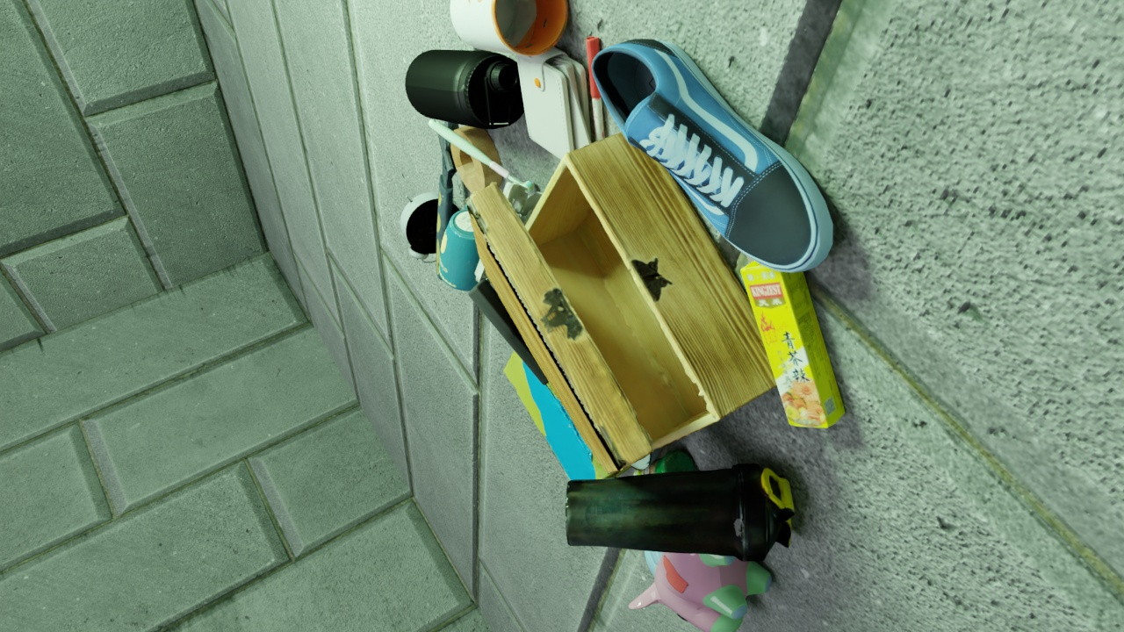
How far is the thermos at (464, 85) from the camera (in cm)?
94.8
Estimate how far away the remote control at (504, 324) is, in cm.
91.1
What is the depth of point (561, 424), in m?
1.07
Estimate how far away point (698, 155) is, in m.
0.58
